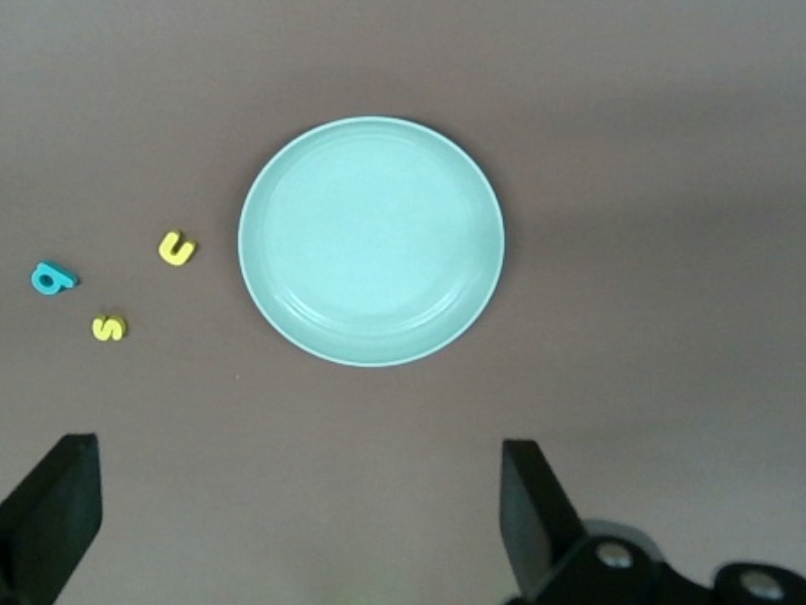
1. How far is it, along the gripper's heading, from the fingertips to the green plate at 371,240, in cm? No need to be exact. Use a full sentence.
The remaining forward travel before the fingers are even with the green plate at 371,240 is 37 cm.
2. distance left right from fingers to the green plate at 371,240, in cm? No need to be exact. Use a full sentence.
The side-to-side move that centers the gripper on the green plate at 371,240 is 3 cm to the right.
